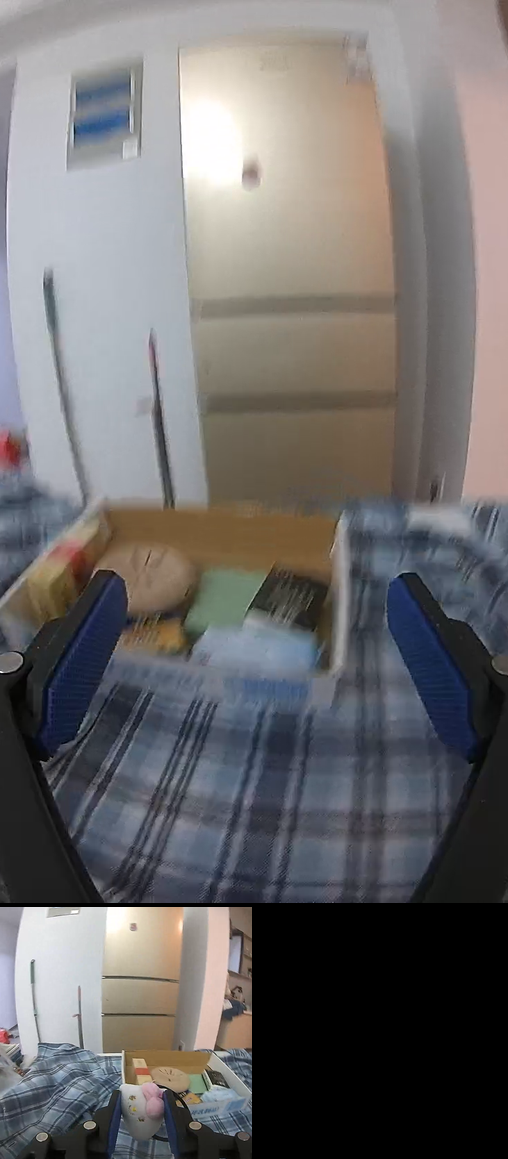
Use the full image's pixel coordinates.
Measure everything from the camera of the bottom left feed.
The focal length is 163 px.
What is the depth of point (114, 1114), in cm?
9.0
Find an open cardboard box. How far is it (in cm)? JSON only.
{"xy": [218, 1106], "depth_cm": 24.7}
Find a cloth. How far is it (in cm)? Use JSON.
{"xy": [49, 1093], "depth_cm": 24.9}
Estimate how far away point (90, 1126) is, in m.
0.074
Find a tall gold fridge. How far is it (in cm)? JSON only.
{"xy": [142, 961], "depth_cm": 93.3}
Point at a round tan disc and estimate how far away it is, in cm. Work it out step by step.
Location: (170, 1077)
Edges: (152, 1069), (189, 1086)
Apparent size = √((189 − 152)² + (1086 − 1069)²) = 41 px
Physical size ≈ 7.9 cm
Depth = focal length × physical size / apparent size = 163 × 7.9 / 41 = 31.4 cm
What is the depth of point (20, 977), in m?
1.139
